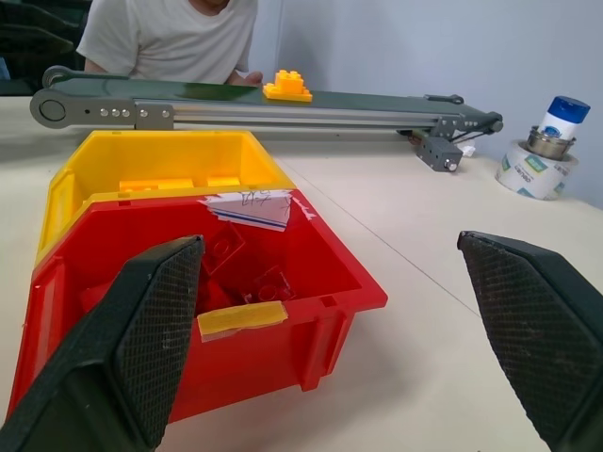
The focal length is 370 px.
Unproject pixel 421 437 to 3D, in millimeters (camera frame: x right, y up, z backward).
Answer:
(70, -122, -209)

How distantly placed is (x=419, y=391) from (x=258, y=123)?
15.50 inches

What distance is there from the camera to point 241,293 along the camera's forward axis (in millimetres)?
244

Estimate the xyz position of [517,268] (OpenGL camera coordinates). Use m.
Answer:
(0.046, -0.009, -0.078)

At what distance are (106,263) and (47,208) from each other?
3.47 inches

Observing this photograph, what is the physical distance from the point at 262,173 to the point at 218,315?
19.3 cm

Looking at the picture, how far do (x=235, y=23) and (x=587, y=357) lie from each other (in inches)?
43.85

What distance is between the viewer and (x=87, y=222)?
21.4cm

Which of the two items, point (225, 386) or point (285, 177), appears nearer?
point (225, 386)

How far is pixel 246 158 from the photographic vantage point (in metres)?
0.38

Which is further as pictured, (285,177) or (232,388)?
(285,177)

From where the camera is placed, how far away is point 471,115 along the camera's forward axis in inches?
24.98

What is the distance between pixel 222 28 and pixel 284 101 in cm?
59.6

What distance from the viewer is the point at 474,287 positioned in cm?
9.7

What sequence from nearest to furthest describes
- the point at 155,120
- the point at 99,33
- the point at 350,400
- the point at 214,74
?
1. the point at 350,400
2. the point at 155,120
3. the point at 99,33
4. the point at 214,74

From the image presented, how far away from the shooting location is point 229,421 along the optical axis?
202 millimetres

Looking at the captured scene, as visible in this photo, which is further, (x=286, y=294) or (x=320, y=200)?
(x=320, y=200)

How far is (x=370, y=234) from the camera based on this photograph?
39.4cm

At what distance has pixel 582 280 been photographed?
0.07 m

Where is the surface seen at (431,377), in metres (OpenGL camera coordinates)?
(0.089, -0.102, -0.245)

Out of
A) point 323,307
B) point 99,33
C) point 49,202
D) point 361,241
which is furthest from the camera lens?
point 99,33

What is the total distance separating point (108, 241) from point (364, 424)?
0.19 m

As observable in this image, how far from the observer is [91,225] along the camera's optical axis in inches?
8.50
